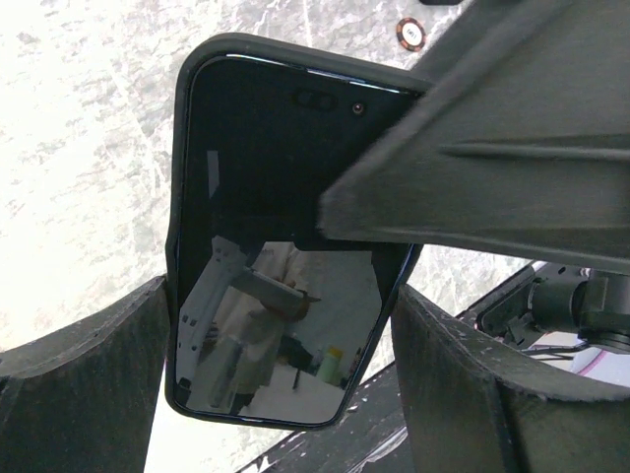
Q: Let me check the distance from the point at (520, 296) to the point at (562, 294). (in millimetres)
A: Roughly 47 mm.
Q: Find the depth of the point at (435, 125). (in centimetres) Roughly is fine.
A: Depth: 9 cm.
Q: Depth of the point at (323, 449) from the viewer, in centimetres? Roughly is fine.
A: 40 cm, roughly.
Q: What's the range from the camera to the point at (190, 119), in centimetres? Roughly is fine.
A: I'd say 10 cm.
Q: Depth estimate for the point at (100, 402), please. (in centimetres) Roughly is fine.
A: Estimated at 9 cm.
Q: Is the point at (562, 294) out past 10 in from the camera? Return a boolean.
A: true
